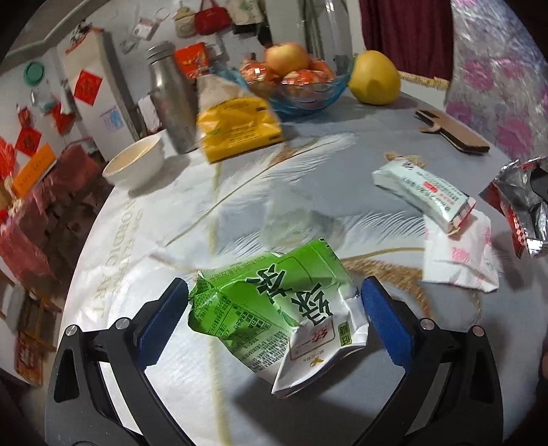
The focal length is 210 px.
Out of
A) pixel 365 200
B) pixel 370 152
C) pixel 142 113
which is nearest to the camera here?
pixel 365 200

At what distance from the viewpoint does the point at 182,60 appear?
51.91 inches

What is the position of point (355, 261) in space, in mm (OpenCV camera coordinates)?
(63, 33, 156)

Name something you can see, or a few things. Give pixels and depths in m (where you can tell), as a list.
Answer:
- steel bottle (171,100): 0.286 m
- yellow tissue pack (239,126): 0.294 m
- white medicine box (425,191): 0.144 m
- white sachet (459,257)
- blue fruit bowl (301,89): 0.310 m
- crushed green tea carton (270,308): 0.100 m

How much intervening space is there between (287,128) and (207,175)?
165 millimetres

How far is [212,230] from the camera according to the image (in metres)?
0.205

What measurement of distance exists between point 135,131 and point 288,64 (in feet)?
7.230

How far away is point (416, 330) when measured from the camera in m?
0.060

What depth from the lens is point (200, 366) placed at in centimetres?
11.6

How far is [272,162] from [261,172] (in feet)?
0.078

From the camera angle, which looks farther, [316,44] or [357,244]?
[316,44]

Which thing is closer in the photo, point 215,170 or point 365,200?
point 365,200

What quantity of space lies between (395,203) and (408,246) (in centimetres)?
5.2

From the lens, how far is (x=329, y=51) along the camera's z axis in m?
1.618

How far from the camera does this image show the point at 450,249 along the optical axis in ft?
0.421

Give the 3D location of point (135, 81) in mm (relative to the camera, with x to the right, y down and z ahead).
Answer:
(-1506, -1488, 1531)

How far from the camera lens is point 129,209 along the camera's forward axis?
0.862 feet

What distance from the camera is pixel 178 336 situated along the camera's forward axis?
0.133 meters
